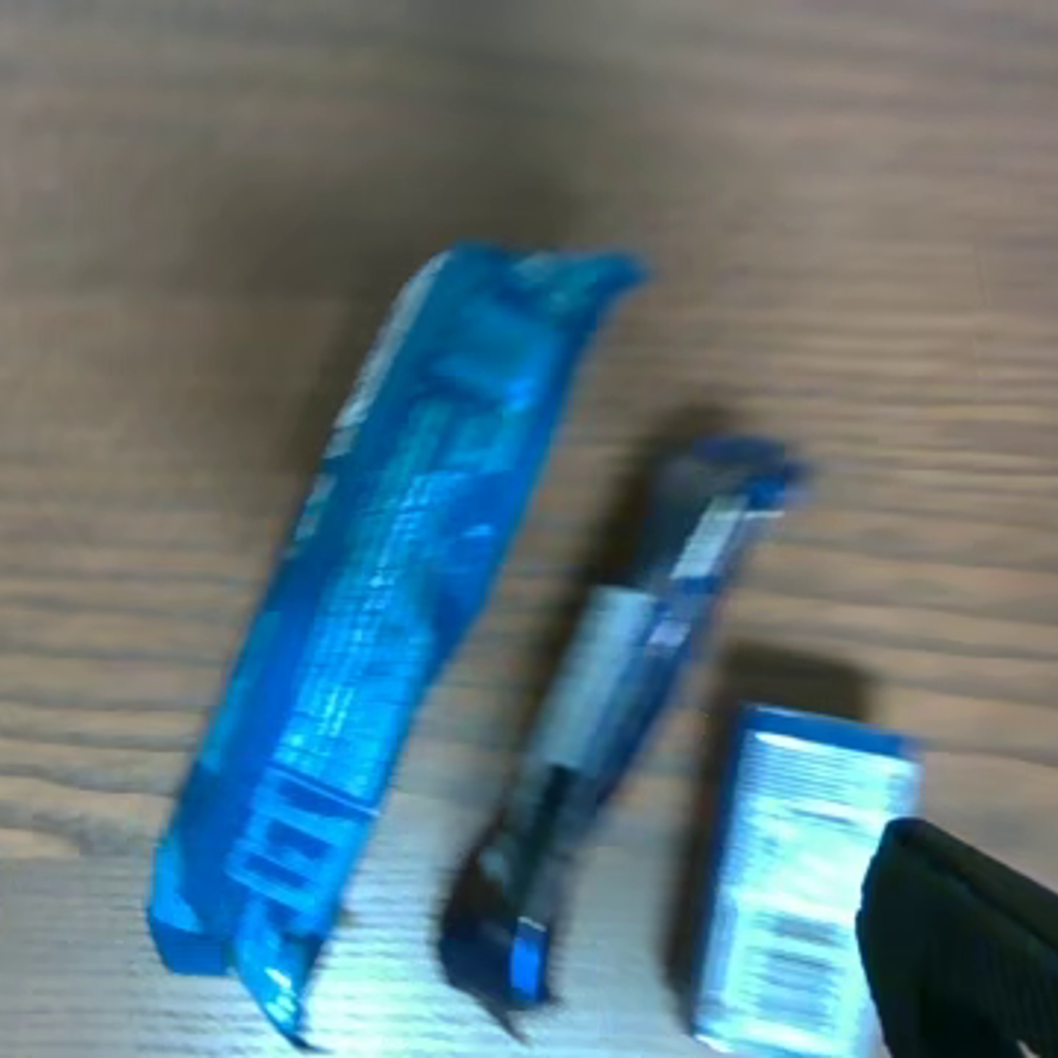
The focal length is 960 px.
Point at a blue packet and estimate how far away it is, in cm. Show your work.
Location: (462, 383)
Endpoints: (210, 975), (529, 255)
Span in the image = √((529 − 210)² + (975 − 255)²) = 788 px
True span ≈ 17.8 cm
Distance from the camera = focal length × true span ÷ span in the image = 960 × 17.8 ÷ 788 = 21.7 cm
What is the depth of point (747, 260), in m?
0.25
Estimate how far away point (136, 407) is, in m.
0.25
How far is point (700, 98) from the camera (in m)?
0.25
